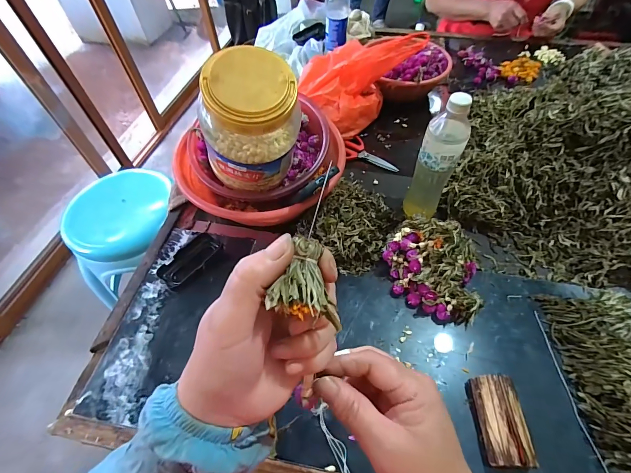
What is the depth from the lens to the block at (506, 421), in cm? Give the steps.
Edge pixels: (486, 374), (513, 468)
Actual size across the line of sight: about 11.9 cm
Apparent size = sqrt((513 - 486)^2 + (468 - 374)^2) = 98 px
Focal length: about 320 px
Depth = focal length * actual size / apparent size = 320 * 11.9 / 98 = 38.9 cm
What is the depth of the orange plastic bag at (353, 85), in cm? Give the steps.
Edge pixels: (335, 124), (426, 33)
Actual size across the line of sight: about 29.7 cm
Apparent size = sqrt((426 - 335)^2 + (124 - 33)^2) = 129 px
Depth = focal length * actual size / apparent size = 320 * 29.7 / 129 = 73.7 cm
